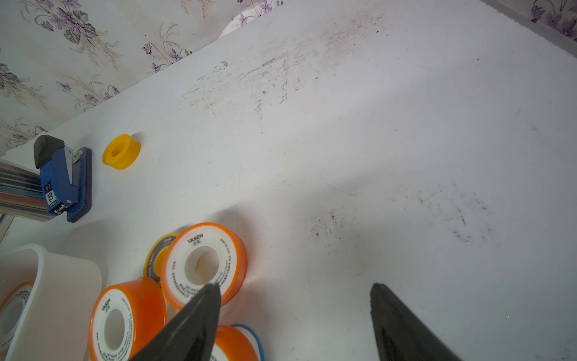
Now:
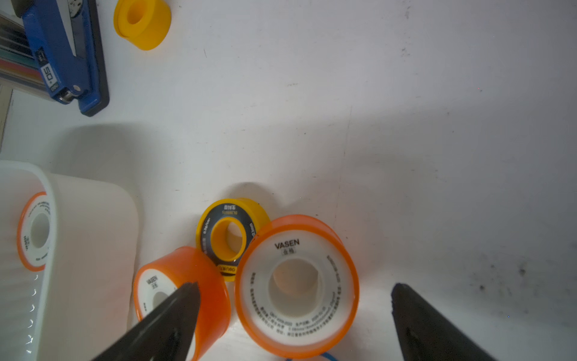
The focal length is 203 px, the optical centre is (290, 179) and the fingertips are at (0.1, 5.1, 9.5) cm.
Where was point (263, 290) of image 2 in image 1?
[181, 272]
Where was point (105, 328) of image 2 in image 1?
out of view
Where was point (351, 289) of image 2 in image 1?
[236, 255]
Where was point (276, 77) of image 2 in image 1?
[200, 161]
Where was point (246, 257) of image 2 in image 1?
[169, 252]
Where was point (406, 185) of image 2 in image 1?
[271, 194]
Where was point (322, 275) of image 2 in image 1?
[218, 252]
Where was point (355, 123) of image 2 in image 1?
[243, 172]
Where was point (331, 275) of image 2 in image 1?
[224, 250]
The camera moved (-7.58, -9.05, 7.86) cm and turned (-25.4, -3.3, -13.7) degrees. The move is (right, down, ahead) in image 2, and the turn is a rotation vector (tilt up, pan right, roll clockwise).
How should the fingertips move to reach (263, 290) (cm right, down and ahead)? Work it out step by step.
Same point in image 1: (181, 272)
Lens distortion: small
Without the rotation = (181, 272) rotated by (25.4, 3.3, 13.7) degrees = (195, 152)
Disparity in y = 152 − 290 = -138 px
Pixels from centre = 152 − 179 = -27 px
Depth = (focal length × move down − pixels from centre × move ahead) / disparity = (203 × (-9.05) − (-27) × 7.86) / (-138) = (-1837.15 − (-212.22)) / (-138) = -1624.93 / (-138) = 11.8 cm
Right of the camera ≈ -1.5 cm
Down from the camera ≈ 6.1 cm
From the fingertips = (right, down, depth) − fingertips = (-1.5, 6.1, 11.8) − (0.1, 5.1, 9.5) = (-1.6, 1.0, 2.3) cm
Between the fingers? no
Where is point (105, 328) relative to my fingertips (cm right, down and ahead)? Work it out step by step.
Same point in image 1: out of view, so can't triangulate
Depth by eye ≈ 15.3 cm
Right of the camera ≈ -14.0 cm
Down from the camera ≈ 10.5 cm
From the fingertips = (right, down, depth) − fingertips = (-14.0, 10.5, 15.3) − (0.1, 5.1, 9.5) = (-14.1, 5.4, 5.8) cm
Between the fingers? no
